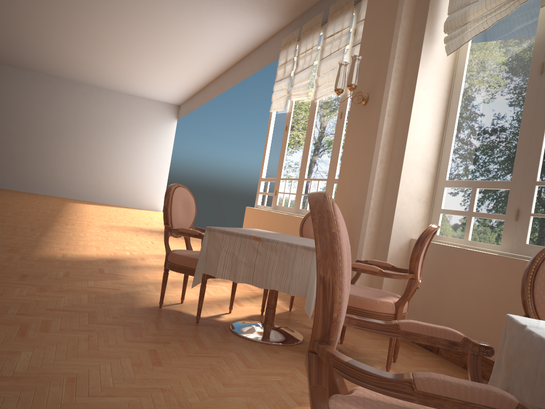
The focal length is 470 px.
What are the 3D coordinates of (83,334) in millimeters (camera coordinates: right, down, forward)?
(-1056, 692, 2635)

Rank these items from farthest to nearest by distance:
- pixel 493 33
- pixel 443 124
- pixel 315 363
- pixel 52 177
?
pixel 52 177 > pixel 443 124 > pixel 493 33 > pixel 315 363

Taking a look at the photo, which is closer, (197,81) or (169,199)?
(169,199)

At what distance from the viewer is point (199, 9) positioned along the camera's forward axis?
26.6 ft

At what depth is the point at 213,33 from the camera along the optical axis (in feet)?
30.1

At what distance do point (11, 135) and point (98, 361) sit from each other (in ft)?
51.7

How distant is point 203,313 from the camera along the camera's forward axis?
139 inches

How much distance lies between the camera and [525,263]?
9.47ft

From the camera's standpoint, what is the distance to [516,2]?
10.4 feet

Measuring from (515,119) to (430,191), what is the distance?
888 mm

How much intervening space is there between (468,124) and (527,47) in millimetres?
668

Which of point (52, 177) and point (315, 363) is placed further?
point (52, 177)

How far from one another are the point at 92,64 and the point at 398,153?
11.8 meters

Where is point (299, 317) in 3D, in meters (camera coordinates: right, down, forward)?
(0.22, 0.89, 3.92)

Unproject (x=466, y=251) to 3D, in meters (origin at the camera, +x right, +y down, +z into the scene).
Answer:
(1.37, 0.29, 3.33)

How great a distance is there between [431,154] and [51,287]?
318 centimetres

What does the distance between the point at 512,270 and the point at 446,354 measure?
0.81m

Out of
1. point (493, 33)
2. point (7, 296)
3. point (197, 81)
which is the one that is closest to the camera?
point (7, 296)

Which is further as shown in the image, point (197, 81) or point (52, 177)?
point (52, 177)

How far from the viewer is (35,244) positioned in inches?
215

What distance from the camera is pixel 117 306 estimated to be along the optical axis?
10.9ft

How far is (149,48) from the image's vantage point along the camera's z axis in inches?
427

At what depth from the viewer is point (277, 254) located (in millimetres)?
2858
